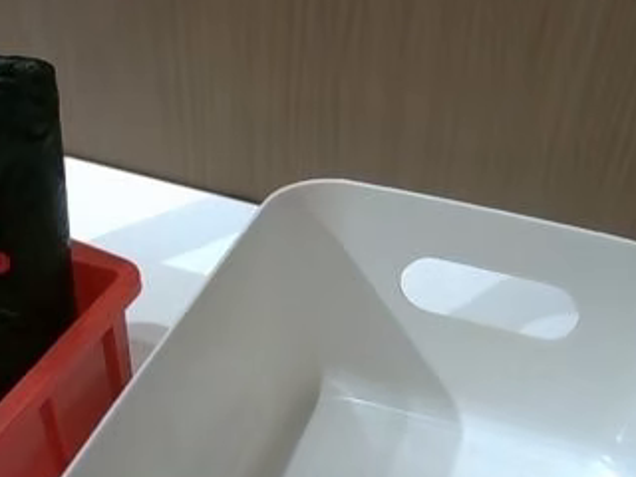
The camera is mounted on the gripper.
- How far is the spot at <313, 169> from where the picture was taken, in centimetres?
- Looks like 50.3 cm.
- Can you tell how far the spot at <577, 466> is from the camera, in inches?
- 13.9 in or so.
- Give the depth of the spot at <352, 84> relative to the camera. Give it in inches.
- The camera is 18.1 in from the spot at <352, 84>.
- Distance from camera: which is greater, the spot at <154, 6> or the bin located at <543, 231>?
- The spot at <154, 6>, I'd say.
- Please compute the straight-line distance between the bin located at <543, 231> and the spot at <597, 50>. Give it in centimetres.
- I get 13.2 cm.
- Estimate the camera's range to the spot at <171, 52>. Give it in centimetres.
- Depth: 49.3 cm.
